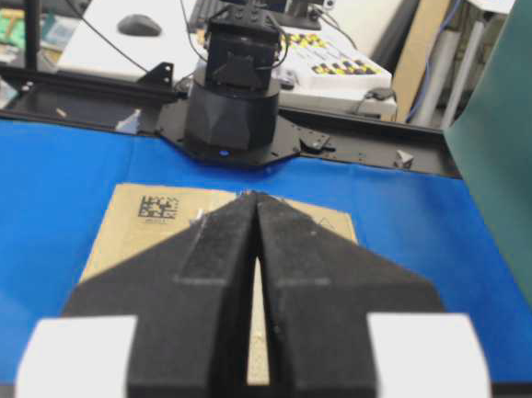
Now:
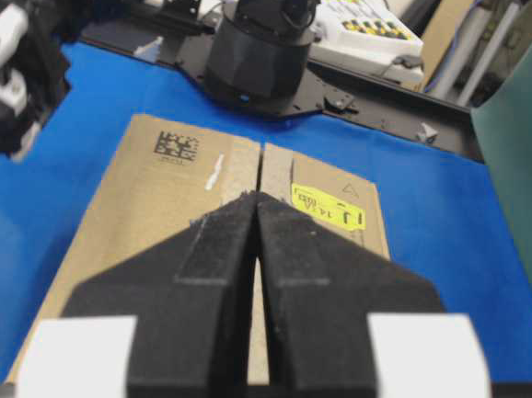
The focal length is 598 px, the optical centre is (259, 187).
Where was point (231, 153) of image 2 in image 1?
[210, 205]
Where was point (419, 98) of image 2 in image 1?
[392, 127]
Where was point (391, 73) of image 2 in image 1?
[365, 108]
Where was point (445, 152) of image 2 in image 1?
[423, 173]
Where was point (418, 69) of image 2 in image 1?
[390, 99]
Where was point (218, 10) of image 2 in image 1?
[190, 76]
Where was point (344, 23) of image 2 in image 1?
[314, 68]
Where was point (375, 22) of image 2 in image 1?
[344, 62]
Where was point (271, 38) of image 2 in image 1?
[240, 94]
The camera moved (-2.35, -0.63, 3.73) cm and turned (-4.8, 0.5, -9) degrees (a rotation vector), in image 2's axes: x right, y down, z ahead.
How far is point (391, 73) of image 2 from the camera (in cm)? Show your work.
Same point in image 1: (365, 108)
Lens distortion: small
Corrected for the turn = (365, 108) rotated by (4.8, -0.5, 9) degrees = (376, 74)
Parallax in x = 376 - 391 = -15 px
Pixels from centre = 376 - 259 = 117 px
Depth = (focal length * move right - pixels from centre * move ahead) / parallax = (598 * (-2.35) - 117 * 3.73) / (-15) = (-1405.3 - 436.41) / (-15) = -1841.71 / (-15) = 122.8 cm
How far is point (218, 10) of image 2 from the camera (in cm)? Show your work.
Same point in image 1: (190, 76)
Lens distortion: small
Corrected for the turn = (190, 76) rotated by (4.8, -0.5, 9) degrees = (206, 13)
Parallax in x = 206 - 218 = -12 px
Pixels from centre = 206 - 259 = -53 px
Depth = (focal length * move right - pixels from centre * move ahead) / parallax = (598 * (-2.35) - (-53) * 3.73) / (-12) = (-1405.3 - (-197.69)) / (-12) = -1207.61 / (-12) = 100.6 cm
